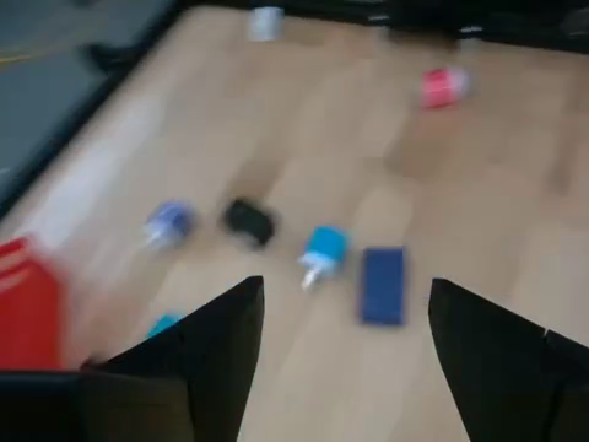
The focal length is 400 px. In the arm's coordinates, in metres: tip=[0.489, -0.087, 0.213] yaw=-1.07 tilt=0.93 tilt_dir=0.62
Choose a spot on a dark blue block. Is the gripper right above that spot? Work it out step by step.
Dark blue block: at (383, 285)
Where the gripper would land: (370, 409)
Gap right in the picture ≈ 0.018 m
Gap up in the picture ≈ 0.088 m
Picture right, in the arm's axes = (cos(yaw), sin(yaw)) = (cos(-1.07), sin(-1.07)) = (0.480, -0.877)
Picture up, in the arm's axes = (-sin(yaw), cos(yaw)) = (0.877, 0.480)
Move = gap right × picture right + gap up × picture up = 0.018 × (0.480, -0.877) + 0.088 × (0.877, 0.480) = (0.086, 0.026) m
Target = tip + move = (0.489, -0.087) + (0.086, 0.026) = (0.575, -0.061) m
Length of the move = √(0.086² + 0.026²) = 0.090 m
Lined up (within 0.02 m)? 0.090 ≥ 0.02, so no
